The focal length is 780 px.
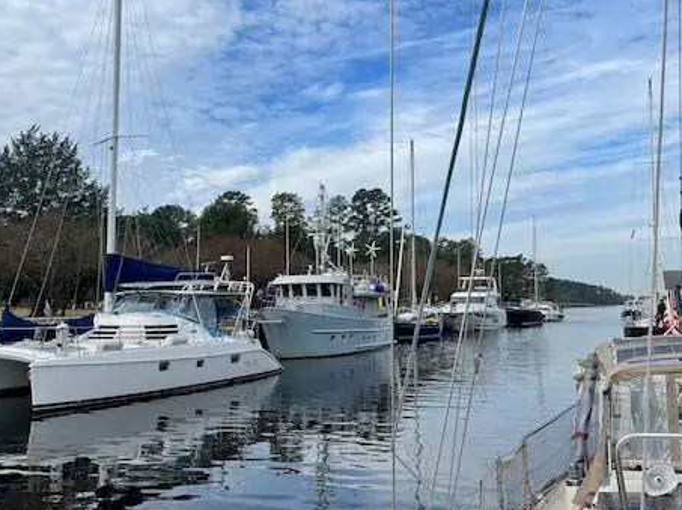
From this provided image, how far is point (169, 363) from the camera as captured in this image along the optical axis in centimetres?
2173

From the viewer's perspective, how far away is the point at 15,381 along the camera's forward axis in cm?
2195

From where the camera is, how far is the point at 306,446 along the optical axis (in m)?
15.9

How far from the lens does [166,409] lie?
19.8 m

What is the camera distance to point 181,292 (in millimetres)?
24050

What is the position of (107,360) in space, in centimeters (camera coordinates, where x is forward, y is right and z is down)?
(1970, -588, 265)

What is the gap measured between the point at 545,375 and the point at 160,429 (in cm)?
1851

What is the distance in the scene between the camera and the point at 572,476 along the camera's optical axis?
7.02 m

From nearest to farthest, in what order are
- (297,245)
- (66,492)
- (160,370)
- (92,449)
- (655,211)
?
(655,211) < (66,492) < (92,449) < (160,370) < (297,245)

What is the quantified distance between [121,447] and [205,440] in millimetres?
1817

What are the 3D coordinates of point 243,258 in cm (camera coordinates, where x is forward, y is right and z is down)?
(6260, -785, 23)

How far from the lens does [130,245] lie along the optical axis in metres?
47.7

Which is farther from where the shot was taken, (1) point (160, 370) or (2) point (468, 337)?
(2) point (468, 337)

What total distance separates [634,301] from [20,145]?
1929 inches

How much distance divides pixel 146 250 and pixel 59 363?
3081 cm

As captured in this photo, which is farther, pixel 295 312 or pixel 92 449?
pixel 295 312

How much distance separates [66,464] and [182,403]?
737 centimetres

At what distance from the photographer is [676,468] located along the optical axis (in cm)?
609

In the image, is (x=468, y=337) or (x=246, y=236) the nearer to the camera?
(x=468, y=337)

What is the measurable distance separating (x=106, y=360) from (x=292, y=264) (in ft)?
159

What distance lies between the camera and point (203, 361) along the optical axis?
23290 millimetres

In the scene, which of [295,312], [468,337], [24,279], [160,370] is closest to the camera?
[160,370]

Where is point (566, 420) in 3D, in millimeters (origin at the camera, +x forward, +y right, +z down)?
(12894, 3675, 2693)
